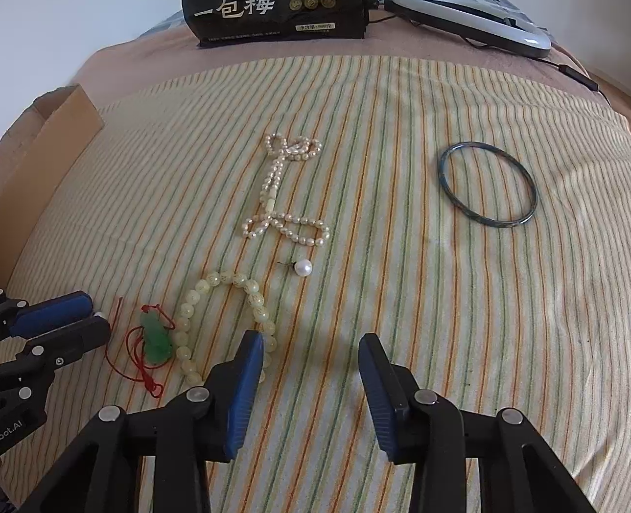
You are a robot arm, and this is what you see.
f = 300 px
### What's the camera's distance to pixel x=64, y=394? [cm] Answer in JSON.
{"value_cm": 12.8}

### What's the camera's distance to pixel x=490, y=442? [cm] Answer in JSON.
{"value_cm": 5.8}

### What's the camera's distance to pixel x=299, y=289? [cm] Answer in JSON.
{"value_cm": 14.6}

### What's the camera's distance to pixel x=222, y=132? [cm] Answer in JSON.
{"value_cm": 21.3}

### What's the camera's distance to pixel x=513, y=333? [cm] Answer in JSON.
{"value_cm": 12.2}

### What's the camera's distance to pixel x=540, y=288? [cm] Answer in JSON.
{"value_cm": 13.1}

